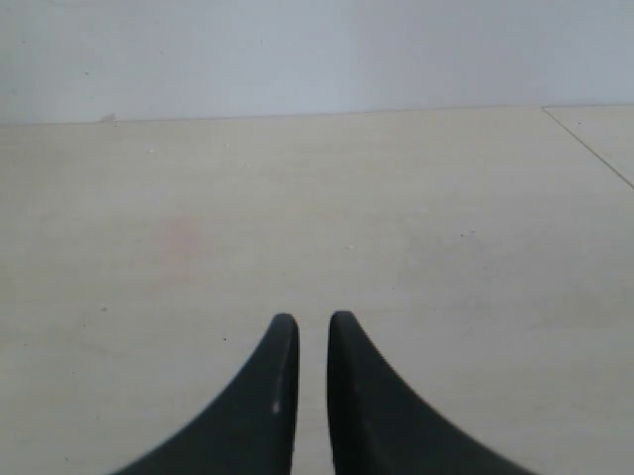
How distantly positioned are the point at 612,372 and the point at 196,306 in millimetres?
294

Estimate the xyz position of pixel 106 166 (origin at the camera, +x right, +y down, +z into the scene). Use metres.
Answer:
(-0.241, -0.056, 0.567)

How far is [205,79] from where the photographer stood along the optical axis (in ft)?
2.133

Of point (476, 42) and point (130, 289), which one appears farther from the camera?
point (476, 42)

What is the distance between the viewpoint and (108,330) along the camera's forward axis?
36.0 centimetres

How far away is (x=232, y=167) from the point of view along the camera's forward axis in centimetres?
56.3

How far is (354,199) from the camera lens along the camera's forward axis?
0.503 m

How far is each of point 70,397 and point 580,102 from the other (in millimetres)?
714

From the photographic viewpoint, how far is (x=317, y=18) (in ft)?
2.011

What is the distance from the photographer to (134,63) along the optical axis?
0.633 metres

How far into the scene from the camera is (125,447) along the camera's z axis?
285 mm

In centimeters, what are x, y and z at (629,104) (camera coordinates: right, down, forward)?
(44.8, -15.8, 70.3)

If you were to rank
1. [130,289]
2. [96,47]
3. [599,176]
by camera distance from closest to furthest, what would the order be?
[130,289] → [599,176] → [96,47]

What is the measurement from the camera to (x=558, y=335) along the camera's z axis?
350 mm

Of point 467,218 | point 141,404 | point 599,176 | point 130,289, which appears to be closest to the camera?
point 141,404

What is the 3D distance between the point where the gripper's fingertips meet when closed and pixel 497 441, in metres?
0.220

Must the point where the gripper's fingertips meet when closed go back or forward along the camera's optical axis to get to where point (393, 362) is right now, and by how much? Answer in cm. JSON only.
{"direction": "forward", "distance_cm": 21.2}

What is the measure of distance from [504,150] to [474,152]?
37 mm

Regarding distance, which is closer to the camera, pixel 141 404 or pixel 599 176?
pixel 141 404

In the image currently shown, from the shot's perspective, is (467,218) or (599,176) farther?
(599,176)

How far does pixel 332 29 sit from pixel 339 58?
39 millimetres

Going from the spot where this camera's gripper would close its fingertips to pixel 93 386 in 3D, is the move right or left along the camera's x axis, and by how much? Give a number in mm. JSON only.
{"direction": "left", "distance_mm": 143}

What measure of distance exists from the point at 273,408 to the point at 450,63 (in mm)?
653

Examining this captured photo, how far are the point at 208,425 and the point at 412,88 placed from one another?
65.5 cm

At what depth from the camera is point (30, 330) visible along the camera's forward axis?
14.19 inches

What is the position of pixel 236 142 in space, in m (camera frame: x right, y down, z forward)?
(-0.100, -0.091, 0.617)

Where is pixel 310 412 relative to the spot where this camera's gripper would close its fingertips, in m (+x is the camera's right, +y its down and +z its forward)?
(-0.003, 0.089, 0.182)
